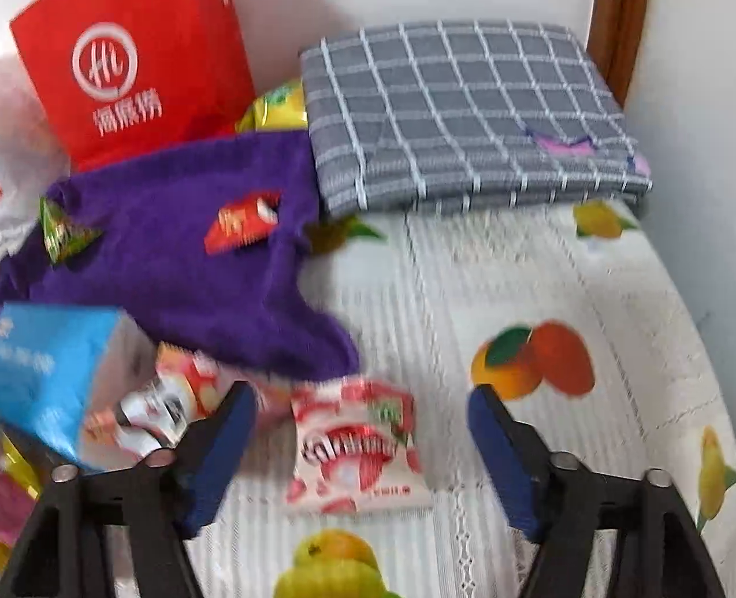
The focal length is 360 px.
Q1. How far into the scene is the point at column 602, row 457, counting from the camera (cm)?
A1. 15.5 centimeters

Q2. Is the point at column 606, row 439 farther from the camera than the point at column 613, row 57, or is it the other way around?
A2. The point at column 613, row 57

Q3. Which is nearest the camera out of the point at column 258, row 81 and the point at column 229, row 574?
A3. The point at column 229, row 574

